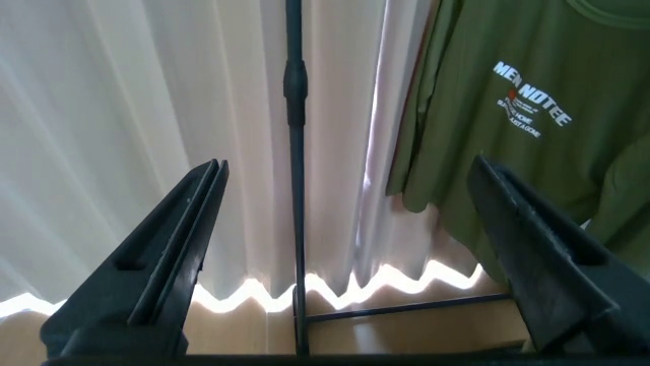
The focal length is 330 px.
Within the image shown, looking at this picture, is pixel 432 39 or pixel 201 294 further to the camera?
pixel 201 294

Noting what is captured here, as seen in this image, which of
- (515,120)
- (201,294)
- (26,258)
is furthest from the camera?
(201,294)

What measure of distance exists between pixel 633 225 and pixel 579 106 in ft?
0.588

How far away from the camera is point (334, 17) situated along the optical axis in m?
0.604

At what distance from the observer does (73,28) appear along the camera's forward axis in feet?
1.850

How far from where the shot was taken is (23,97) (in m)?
0.590

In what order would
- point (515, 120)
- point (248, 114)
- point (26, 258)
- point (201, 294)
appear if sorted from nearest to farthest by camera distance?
point (515, 120)
point (248, 114)
point (26, 258)
point (201, 294)

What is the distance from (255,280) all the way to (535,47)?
99.6cm

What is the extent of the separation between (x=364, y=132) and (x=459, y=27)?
264 millimetres

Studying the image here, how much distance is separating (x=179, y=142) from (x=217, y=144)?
83mm

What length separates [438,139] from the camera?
2.258 feet

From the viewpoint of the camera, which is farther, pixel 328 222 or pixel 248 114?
pixel 328 222

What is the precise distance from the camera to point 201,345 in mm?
1015

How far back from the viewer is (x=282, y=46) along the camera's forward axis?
61.5 centimetres

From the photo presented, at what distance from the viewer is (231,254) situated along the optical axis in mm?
1011

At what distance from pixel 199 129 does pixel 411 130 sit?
0.456 meters

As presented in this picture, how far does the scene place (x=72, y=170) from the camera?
2.309 ft

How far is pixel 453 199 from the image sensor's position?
74.1 cm

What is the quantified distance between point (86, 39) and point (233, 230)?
1.836 feet

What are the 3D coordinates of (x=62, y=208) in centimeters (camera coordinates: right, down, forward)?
(-61.2, 6.4, 79.0)

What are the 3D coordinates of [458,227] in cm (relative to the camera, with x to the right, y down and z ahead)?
(30.8, 10.1, 75.3)

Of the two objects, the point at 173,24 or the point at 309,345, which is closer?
the point at 173,24

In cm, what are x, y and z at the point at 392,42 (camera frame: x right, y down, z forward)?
(12.8, -25.1, 60.2)
